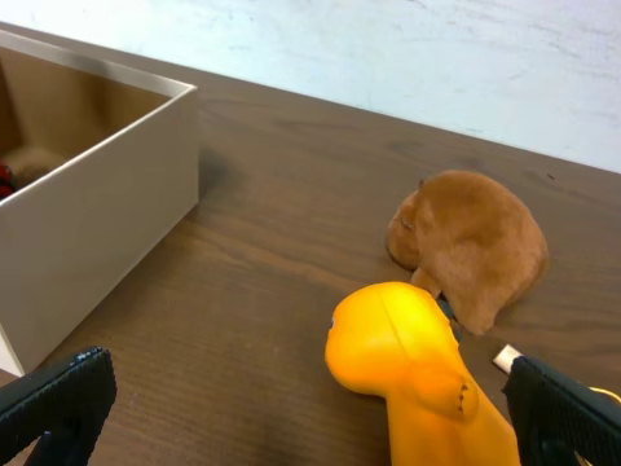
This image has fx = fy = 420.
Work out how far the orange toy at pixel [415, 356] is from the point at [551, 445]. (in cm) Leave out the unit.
11.4
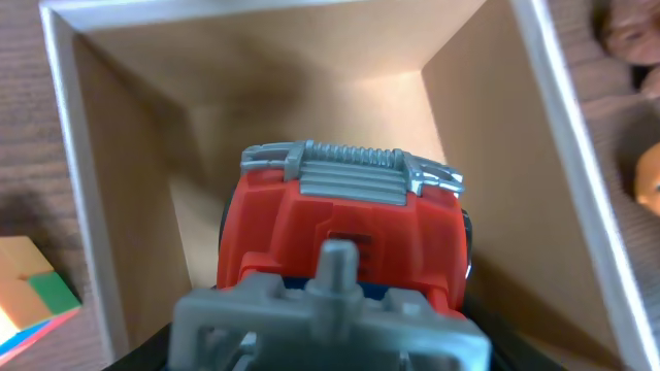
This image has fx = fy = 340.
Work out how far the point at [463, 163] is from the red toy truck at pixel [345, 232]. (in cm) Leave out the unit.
15.6
